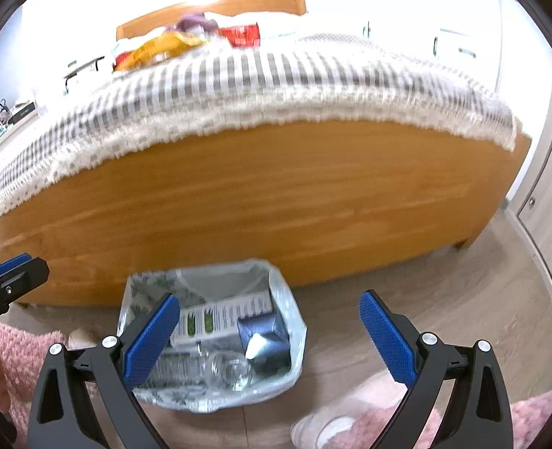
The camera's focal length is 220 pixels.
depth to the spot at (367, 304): 10.1 centimetres
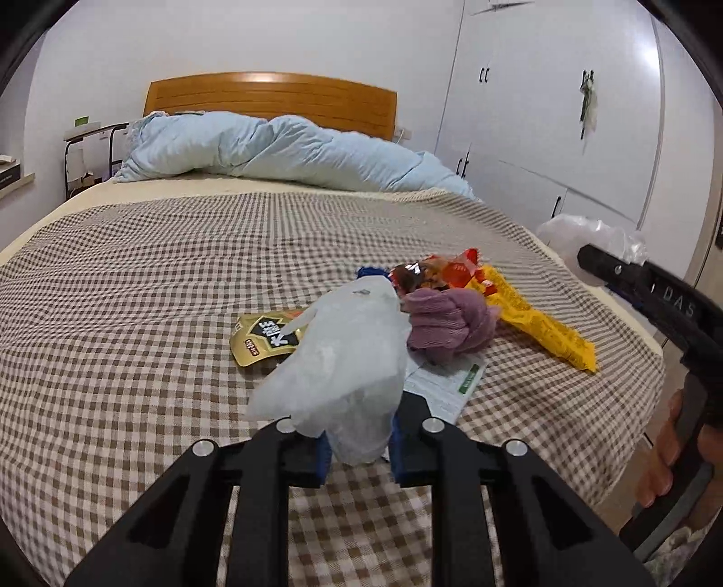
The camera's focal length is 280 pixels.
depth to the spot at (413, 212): 72.0 centimetres
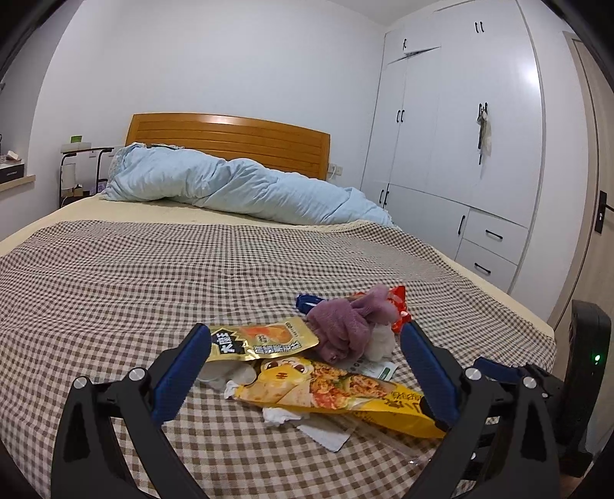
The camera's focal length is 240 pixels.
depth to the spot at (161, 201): 100.1 centimetres
